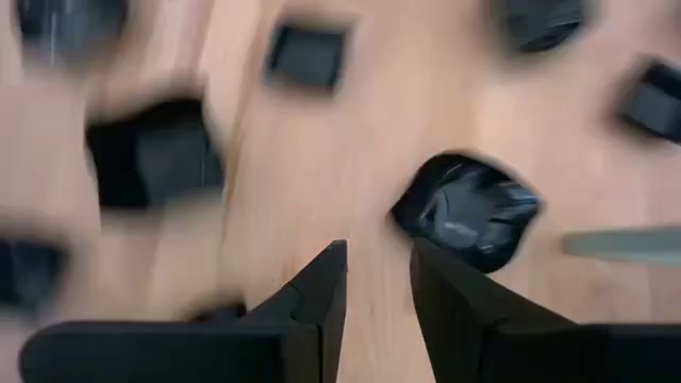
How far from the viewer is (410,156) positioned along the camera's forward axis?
0.881 ft

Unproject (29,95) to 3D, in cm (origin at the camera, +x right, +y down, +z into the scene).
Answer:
(-24.0, -7.6, 26.2)

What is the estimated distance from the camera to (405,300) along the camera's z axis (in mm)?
249

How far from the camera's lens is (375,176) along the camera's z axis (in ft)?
0.867

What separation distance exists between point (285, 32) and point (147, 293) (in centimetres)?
22.4

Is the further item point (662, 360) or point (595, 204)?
point (595, 204)

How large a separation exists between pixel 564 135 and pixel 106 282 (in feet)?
1.201

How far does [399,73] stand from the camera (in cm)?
28.0

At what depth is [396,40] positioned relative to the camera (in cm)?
28.5

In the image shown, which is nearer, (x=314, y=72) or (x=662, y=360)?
(x=662, y=360)

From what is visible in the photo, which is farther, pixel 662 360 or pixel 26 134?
pixel 26 134

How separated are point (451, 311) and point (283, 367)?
4.7 cm

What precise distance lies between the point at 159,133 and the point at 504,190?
257 mm

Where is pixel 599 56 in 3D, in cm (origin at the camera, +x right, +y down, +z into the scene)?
(22.1, -11.7, 29.2)

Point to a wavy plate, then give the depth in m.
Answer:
(468,211), 0.246 m

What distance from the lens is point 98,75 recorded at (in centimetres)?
26.7

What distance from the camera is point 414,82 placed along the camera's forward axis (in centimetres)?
28.0

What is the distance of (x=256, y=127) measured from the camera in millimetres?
266
